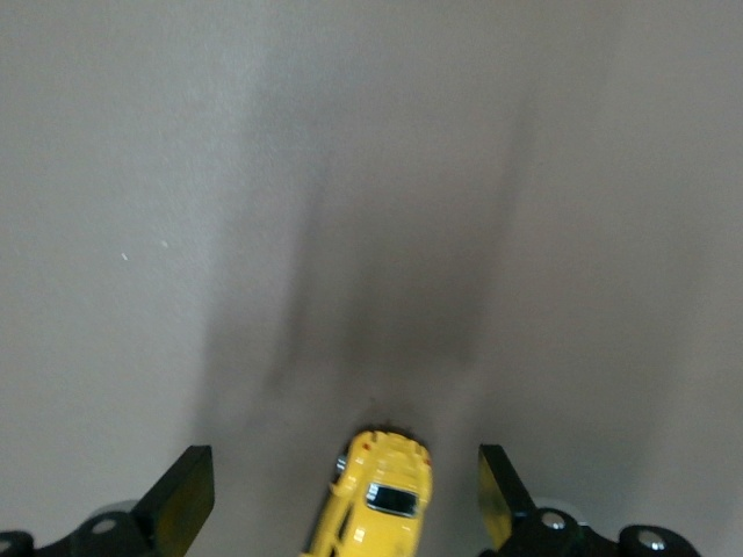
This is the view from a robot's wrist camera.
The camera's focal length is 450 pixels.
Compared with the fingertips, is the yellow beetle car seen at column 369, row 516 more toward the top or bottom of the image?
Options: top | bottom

bottom

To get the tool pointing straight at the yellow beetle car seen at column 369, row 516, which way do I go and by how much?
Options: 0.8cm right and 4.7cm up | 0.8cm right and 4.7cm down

0.8cm right and 4.7cm down

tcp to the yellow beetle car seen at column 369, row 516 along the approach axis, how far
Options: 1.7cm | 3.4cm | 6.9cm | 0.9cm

3.4cm

